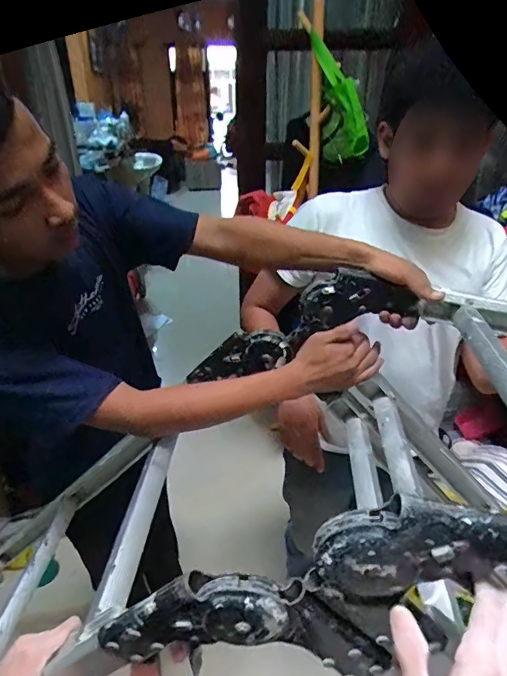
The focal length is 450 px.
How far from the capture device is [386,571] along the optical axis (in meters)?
0.321

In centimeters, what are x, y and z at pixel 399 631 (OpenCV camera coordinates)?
(10.0, 20.2, 31.1)

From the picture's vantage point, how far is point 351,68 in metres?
1.737

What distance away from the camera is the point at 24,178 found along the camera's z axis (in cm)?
44.3

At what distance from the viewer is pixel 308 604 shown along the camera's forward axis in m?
0.354

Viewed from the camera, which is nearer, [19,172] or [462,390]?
[19,172]

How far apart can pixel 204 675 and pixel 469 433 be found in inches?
53.95

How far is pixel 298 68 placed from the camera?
1644mm

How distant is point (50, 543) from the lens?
80.0cm

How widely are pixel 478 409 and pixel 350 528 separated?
184.6cm

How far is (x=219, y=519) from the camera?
53.35 inches

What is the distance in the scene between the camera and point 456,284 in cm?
83.2

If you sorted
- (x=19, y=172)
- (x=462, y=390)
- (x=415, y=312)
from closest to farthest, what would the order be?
(x=19, y=172), (x=415, y=312), (x=462, y=390)

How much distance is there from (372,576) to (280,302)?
2.297 feet

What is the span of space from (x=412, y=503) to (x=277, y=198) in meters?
1.236

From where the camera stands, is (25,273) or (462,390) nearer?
(25,273)

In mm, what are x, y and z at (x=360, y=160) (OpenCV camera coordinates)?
(327, -540, 1380)

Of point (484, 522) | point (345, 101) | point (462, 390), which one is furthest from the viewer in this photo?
point (462, 390)

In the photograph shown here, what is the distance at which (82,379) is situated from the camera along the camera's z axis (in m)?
1.351

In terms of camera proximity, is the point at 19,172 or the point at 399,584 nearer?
the point at 399,584

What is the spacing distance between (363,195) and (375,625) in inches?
28.39

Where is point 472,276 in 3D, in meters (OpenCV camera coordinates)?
(0.401, -0.113, 0.832)

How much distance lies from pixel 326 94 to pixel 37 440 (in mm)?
1403
